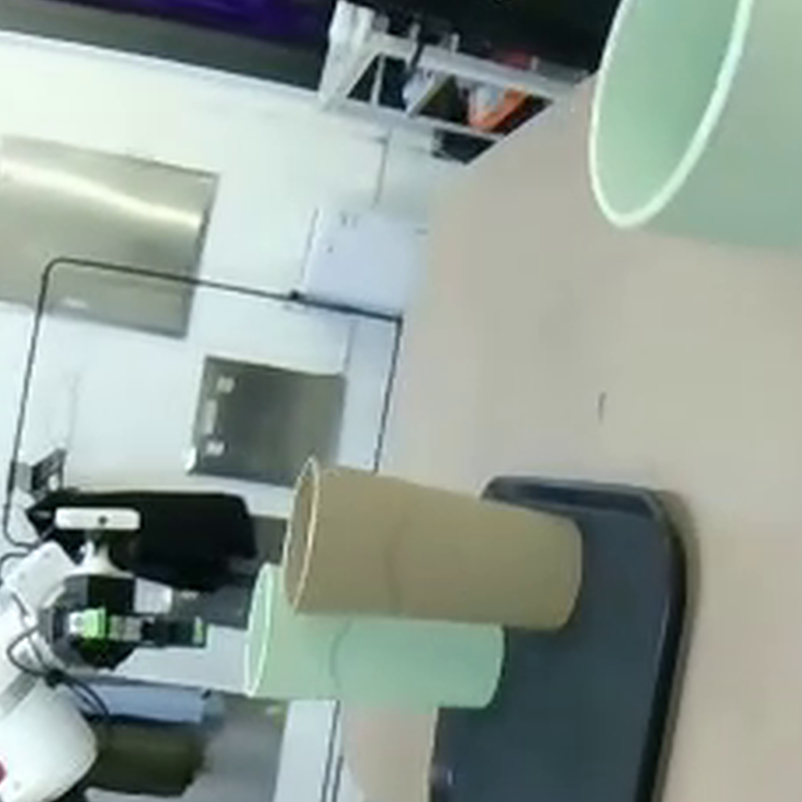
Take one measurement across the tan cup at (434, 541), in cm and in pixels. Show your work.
True size ≈ 6.8 cm
Opposite edges: (428, 617), (438, 492)
Size in the image = √((438 − 428)² + (617 − 492)²) = 125 px
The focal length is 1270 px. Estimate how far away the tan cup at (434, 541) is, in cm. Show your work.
Depth = focal length × true size / size in the image = 1270 × 6.8 / 125 = 69.1 cm
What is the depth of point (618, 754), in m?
0.62
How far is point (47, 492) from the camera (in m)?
3.98
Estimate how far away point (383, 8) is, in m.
2.46
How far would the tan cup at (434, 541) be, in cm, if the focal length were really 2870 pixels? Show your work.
Depth = focal length × true size / size in the image = 2870 × 6.8 / 125 = 156.1 cm
